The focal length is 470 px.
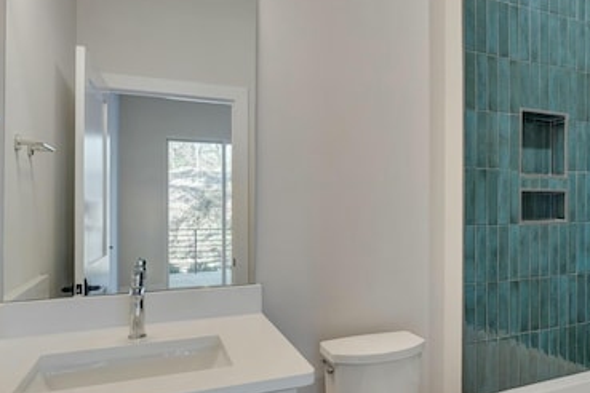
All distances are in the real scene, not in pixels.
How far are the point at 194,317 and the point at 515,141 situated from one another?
1.48 meters

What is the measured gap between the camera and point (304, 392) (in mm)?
1724

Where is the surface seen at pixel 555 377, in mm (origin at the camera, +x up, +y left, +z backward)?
(-845, -1209, -1987)

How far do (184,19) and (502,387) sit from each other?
1912mm

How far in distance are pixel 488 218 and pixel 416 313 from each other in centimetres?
51

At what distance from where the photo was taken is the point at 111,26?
5.34ft

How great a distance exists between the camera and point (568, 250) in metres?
2.03

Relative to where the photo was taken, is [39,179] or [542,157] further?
[542,157]

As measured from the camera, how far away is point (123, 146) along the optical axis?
1655 mm

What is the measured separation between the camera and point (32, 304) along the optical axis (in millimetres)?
1499

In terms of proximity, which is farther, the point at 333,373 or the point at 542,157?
the point at 542,157

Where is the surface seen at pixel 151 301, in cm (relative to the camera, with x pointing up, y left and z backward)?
(-34, 45, -160)

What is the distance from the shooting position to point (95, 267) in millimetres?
1594

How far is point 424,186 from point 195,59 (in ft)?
3.24

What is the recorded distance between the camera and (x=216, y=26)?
5.56 feet

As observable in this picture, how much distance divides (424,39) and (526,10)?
20.4 inches

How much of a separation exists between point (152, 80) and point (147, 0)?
26cm

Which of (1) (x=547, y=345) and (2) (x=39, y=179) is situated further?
(1) (x=547, y=345)

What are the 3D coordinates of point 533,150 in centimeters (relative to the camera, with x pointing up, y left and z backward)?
(21, -110, -203)

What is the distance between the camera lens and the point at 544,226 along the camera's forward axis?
199cm

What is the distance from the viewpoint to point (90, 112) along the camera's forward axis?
5.29 feet
